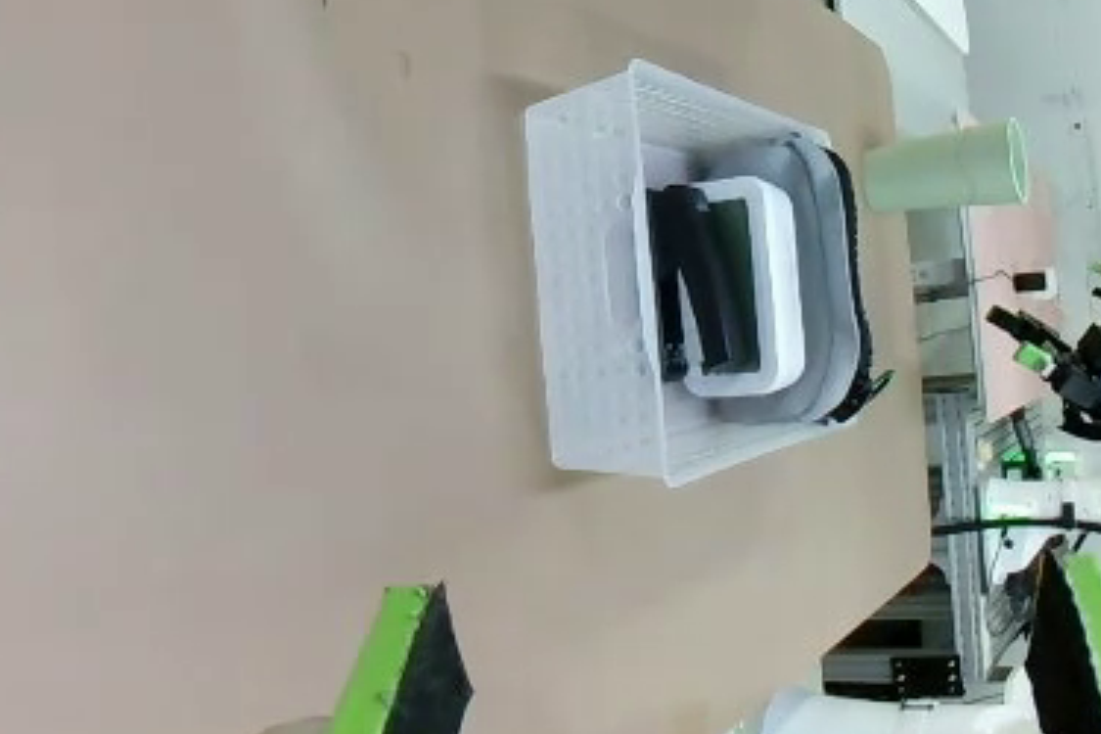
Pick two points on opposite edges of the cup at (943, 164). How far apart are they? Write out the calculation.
Real size ≈ 7.3 cm
Edge pixels: (939, 134), (950, 207)
Size in the image = √((950 − 939)² + (207 − 134)²) = 74 px
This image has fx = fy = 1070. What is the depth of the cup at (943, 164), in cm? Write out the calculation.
Distance = focal length × real size ÷ size in the image = 1070 × 7.3 ÷ 74 = 105.6 cm
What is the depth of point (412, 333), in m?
0.47
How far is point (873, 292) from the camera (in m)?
1.06
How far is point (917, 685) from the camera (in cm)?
209.3
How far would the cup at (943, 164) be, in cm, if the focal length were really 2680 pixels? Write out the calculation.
Distance = focal length × real size ÷ size in the image = 2680 × 7.3 ÷ 74 = 264.4 cm
